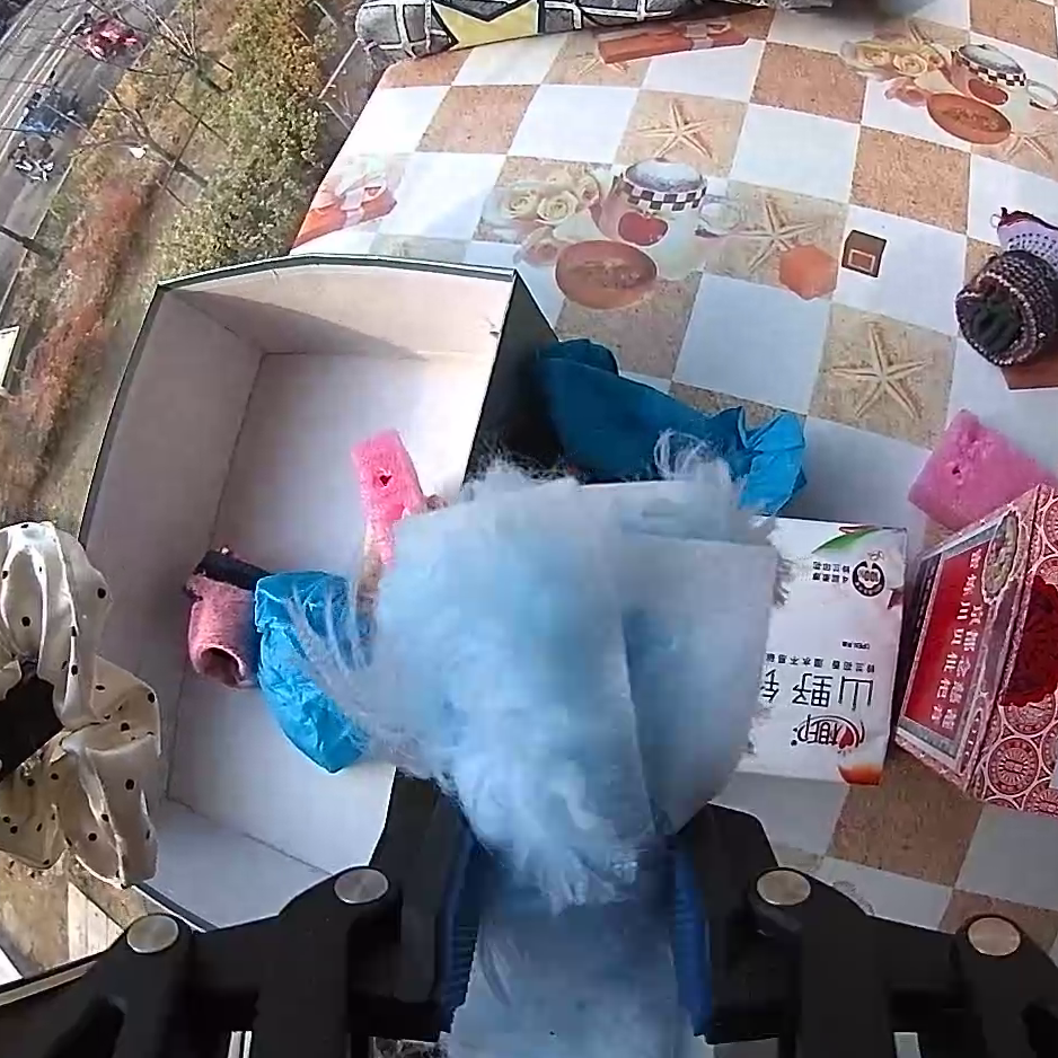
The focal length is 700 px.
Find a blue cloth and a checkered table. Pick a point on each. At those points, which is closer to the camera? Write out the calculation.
Blue cloth: pixel (636, 416), depth ≈ 27.7 cm
Checkered table: pixel (794, 100), depth ≈ 31.8 cm
Compare the depths: 27.7 < 31.8
Closer to the camera: blue cloth
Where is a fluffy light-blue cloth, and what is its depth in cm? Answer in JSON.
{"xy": [557, 642], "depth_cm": 9.2}
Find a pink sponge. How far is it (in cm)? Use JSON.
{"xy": [382, 484], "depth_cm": 24.9}
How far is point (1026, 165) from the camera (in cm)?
28.0
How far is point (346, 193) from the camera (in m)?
0.38
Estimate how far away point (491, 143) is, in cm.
36.0
